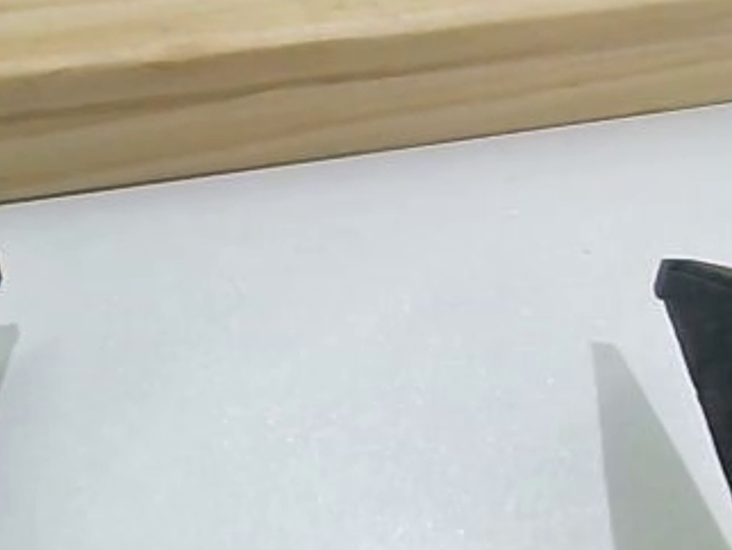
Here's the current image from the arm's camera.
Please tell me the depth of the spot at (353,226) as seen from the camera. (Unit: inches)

4.8

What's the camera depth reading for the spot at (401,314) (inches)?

4.5

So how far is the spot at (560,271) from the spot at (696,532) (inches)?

1.7

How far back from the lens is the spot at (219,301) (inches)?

4.5

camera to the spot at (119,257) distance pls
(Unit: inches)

4.6

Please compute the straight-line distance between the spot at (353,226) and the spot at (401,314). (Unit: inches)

0.7

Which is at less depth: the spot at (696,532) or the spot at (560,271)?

spot at (696,532)

